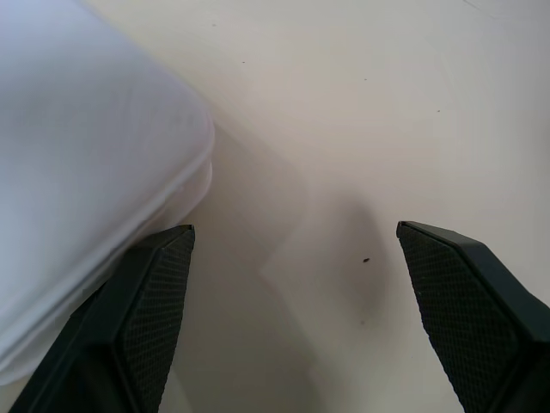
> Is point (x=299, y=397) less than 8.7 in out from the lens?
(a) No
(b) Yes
b
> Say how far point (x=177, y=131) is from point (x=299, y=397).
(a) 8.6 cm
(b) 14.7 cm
a
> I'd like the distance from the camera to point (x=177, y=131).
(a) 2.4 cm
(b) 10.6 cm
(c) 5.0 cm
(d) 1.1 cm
b
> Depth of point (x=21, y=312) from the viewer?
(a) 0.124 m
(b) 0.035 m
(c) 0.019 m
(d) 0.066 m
d
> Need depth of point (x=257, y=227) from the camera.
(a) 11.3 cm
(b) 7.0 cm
a
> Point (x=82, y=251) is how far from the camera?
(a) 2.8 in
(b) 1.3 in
a
